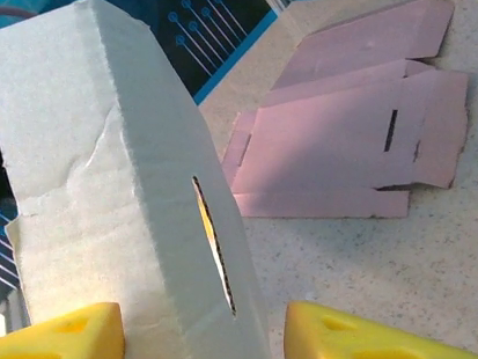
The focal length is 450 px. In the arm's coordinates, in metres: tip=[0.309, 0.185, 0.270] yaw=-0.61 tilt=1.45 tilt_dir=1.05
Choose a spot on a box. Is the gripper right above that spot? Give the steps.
Box: at (138, 210)
Where the gripper would land: below the image
Gap right in the image ≈ -0.001 m
Gap up in the image ≈ 0.016 m
Image right, in the arm's axes = (cos(yaw), sin(yaw)) = (cos(-0.61), sin(-0.61)) = (0.820, -0.573)
Image up, in the arm's axes = (-sin(yaw), cos(yaw)) = (0.573, 0.820)
Move = gap right * image right + gap up * image up = -0.001 * (0.820, -0.573) + 0.016 * (0.573, 0.820) = (0.008, 0.014) m
New position = tip + move = (0.309, 0.185) + (0.008, 0.014) = (0.317, 0.199) m
Length of the move = sqrt(0.008^2 + 0.014^2) = 0.016 m
Lined up (within 0.02 m)? 0.016 < 0.02, so yes
